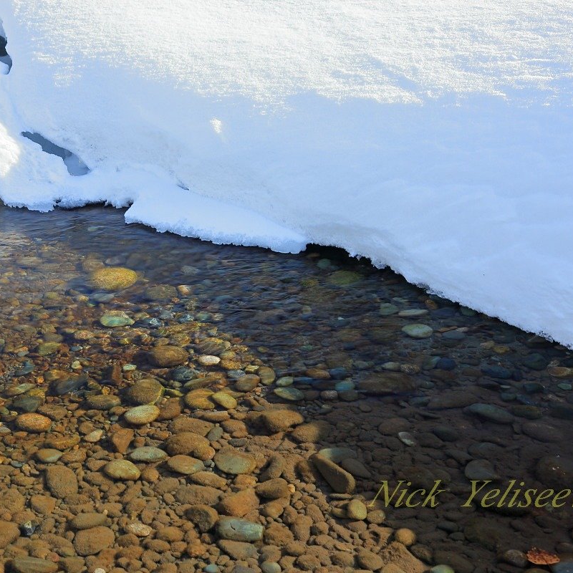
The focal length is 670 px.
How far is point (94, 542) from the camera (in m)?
2.246
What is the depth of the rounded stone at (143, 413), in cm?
288.5
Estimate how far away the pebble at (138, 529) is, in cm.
228.7
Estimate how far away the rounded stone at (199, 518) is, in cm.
233.8
